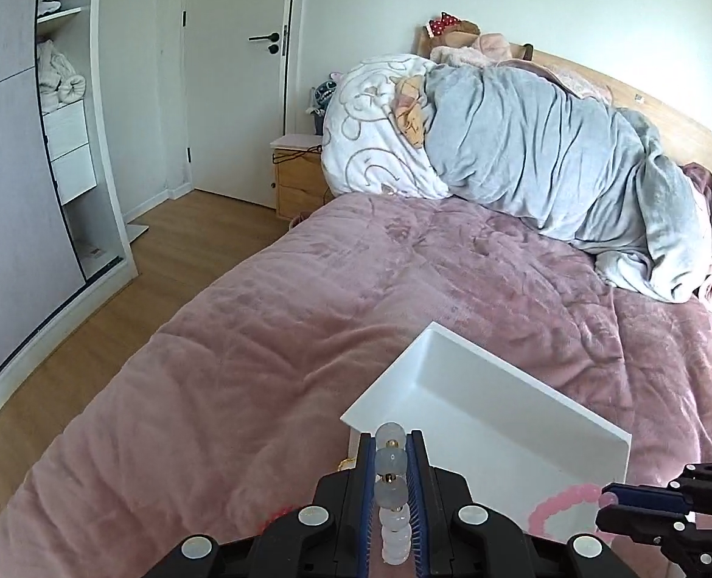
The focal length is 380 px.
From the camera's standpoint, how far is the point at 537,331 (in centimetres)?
61.5

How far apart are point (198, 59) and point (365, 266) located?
1996mm

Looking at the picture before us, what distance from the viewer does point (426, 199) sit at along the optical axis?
0.976 m

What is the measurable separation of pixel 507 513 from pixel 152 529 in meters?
0.395

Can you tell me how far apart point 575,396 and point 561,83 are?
33.71 inches

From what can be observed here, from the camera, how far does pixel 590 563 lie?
0.159ft

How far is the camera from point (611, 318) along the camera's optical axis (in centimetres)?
65.7

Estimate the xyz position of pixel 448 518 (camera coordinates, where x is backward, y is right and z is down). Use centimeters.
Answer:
(-7.3, 2.1, 5.3)

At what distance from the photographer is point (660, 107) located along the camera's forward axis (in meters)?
0.951

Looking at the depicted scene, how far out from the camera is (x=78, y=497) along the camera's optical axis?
280mm

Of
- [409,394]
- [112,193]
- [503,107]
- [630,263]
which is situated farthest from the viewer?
[112,193]

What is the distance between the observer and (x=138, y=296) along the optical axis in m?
1.482

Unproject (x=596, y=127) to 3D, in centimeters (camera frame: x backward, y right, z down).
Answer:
(-76.8, 60.5, -45.5)

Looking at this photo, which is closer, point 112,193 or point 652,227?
point 652,227

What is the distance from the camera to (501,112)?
81.3 centimetres

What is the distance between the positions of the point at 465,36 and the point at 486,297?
113.3 cm

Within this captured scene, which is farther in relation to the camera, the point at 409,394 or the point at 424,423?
the point at 409,394

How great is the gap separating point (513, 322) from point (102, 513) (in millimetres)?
679

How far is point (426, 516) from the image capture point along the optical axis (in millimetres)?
71

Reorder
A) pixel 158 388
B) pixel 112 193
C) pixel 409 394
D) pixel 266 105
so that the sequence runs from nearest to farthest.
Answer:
1. pixel 158 388
2. pixel 409 394
3. pixel 112 193
4. pixel 266 105

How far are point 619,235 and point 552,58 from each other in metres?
0.805

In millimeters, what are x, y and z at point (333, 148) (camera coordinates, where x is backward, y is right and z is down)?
(-925, -63, -366)

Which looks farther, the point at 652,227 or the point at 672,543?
the point at 652,227
